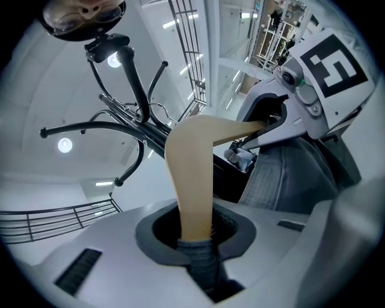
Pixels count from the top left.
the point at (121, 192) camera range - 2.61 m
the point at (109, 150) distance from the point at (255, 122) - 5.60 m
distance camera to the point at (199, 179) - 0.09 m
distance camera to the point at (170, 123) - 6.74 m
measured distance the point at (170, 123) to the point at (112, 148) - 4.34 m
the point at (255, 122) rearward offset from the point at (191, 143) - 0.03 m
